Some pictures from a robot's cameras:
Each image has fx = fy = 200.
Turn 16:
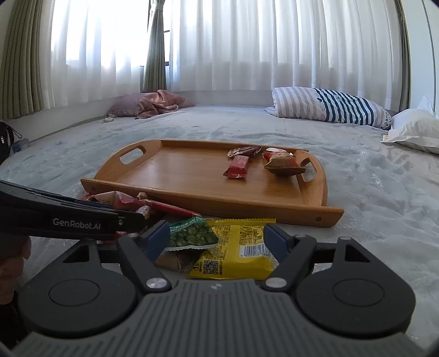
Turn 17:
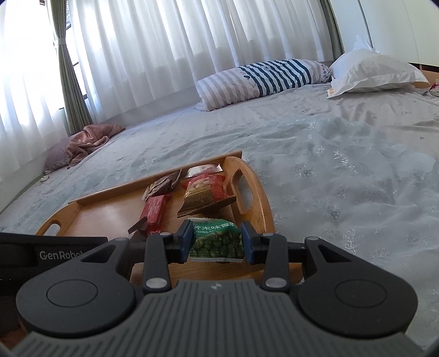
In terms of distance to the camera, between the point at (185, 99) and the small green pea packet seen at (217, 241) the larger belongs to the point at (185, 99).
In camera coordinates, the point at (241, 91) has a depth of 107 cm.
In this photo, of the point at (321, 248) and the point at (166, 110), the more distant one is the point at (166, 110).
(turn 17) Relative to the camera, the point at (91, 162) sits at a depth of 78 cm.
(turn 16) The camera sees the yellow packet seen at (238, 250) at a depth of 17 cm.
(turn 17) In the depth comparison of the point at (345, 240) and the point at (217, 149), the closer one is the point at (345, 240).
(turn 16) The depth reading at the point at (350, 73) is 130 cm.
